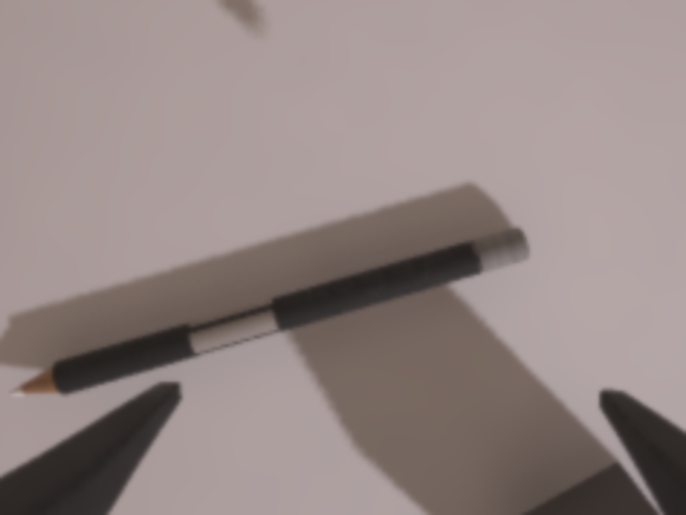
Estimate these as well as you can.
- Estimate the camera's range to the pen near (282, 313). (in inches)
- approx. 7.4 in
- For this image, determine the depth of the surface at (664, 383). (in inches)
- approx. 7.8 in
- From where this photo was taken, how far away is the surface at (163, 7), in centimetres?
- approx. 18.5 cm
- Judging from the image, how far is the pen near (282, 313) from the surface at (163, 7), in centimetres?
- approx. 8.6 cm
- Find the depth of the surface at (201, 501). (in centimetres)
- approx. 20.9 cm
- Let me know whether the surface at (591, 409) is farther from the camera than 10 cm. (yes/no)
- yes
